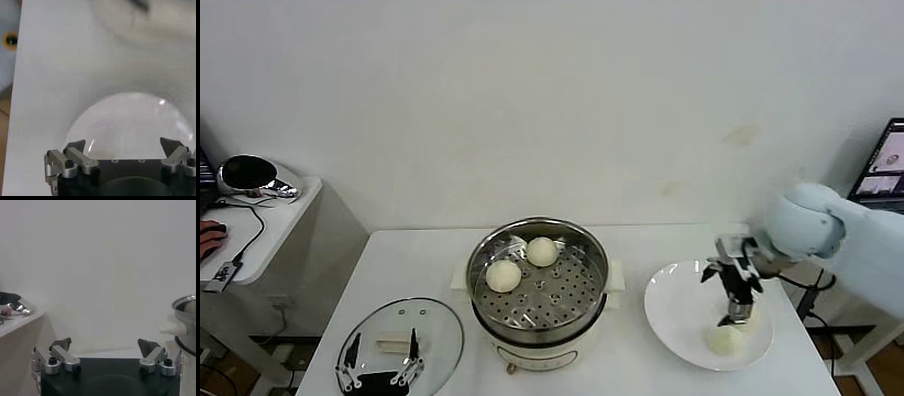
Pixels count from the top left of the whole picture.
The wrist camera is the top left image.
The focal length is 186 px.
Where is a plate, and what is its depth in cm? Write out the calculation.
Location: (131, 120)
Endpoints: (71, 126), (188, 125)
Apparent size = √((188 - 71)² + (126 - 125)²) = 117 px
Physical size ≈ 26.6 cm
Depth = focal length × physical size / apparent size = 186 × 26.6 / 117 = 42.3 cm
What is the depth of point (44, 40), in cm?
39.6
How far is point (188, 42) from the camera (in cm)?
46.0
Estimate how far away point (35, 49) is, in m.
0.39
